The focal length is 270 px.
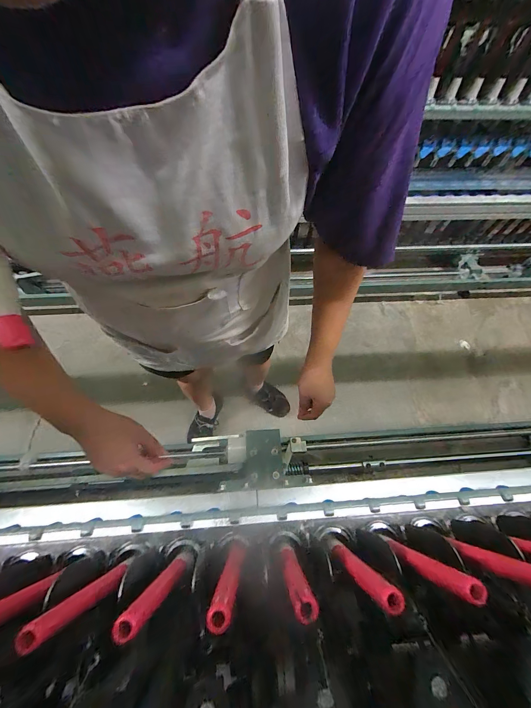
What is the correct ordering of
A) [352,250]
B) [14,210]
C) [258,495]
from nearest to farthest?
[14,210] → [352,250] → [258,495]

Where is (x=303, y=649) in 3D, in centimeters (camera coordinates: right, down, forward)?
(5.3, 41.4, 38.2)

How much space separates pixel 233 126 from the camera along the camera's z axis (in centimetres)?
16.4

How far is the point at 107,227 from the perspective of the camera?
0.631ft

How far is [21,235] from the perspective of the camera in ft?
0.628

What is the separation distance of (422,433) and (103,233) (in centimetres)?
142.7

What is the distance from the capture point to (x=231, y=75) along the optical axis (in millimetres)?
146

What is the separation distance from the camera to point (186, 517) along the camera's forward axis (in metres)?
0.402

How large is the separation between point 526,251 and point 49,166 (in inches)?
83.22

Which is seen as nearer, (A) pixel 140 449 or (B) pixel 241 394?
(A) pixel 140 449

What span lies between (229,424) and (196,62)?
4.010 feet

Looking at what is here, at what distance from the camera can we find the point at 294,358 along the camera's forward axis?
1371 mm

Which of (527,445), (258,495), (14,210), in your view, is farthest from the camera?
(527,445)

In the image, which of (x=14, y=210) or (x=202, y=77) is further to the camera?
(x=14, y=210)

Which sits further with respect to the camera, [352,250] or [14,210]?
[352,250]

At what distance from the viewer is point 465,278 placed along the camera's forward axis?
1493 millimetres

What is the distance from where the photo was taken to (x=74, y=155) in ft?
0.502

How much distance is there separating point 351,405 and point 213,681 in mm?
1025

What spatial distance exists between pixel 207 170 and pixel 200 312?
0.171 m

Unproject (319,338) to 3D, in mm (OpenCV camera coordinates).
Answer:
(85, -25, 431)

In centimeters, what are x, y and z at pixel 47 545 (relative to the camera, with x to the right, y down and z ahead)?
(-30.8, 27.0, 38.5)

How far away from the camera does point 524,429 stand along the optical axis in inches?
47.87

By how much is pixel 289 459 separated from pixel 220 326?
0.542m
